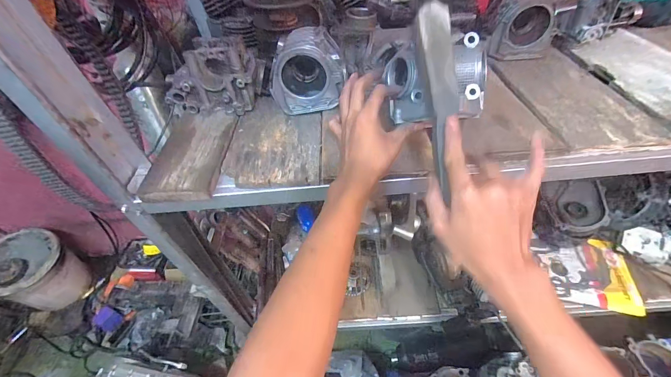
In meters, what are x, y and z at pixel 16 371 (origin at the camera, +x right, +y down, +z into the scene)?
(-1.337, 0.766, 1.288)

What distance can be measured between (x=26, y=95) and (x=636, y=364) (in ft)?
3.905

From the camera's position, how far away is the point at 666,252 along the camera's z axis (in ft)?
2.797

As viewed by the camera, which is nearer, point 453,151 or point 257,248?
point 453,151

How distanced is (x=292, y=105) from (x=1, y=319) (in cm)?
190.3

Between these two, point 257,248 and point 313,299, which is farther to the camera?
point 257,248

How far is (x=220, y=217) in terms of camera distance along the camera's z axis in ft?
2.540

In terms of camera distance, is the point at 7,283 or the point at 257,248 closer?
the point at 257,248

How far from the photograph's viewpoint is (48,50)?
0.352 metres

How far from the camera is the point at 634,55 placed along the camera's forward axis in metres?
0.601

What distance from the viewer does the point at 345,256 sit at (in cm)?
33.4

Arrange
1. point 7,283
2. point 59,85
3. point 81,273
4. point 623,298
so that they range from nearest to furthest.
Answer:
point 59,85 < point 623,298 < point 7,283 < point 81,273

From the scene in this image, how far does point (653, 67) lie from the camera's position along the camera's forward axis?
1.849ft

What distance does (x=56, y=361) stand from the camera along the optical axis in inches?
50.53

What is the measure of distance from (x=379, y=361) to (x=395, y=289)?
0.522 m

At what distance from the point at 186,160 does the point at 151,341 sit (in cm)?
96.6

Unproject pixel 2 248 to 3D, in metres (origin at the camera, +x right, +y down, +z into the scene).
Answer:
(-1.350, 0.244, 1.247)

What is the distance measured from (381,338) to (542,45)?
1127mm

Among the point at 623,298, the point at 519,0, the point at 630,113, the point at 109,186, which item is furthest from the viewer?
the point at 623,298

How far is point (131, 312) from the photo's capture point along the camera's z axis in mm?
1420

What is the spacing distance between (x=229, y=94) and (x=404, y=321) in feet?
2.394

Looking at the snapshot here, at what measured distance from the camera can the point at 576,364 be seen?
24.7cm

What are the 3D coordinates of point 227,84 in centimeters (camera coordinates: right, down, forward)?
(-18.4, -17.7, 52.4)
